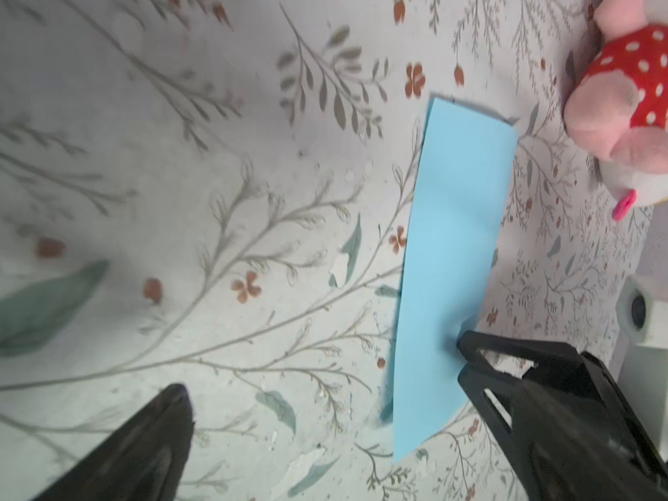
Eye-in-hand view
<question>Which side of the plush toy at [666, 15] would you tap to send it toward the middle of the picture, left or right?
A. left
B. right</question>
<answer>B</answer>
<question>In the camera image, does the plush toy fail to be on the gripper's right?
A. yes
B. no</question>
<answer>B</answer>
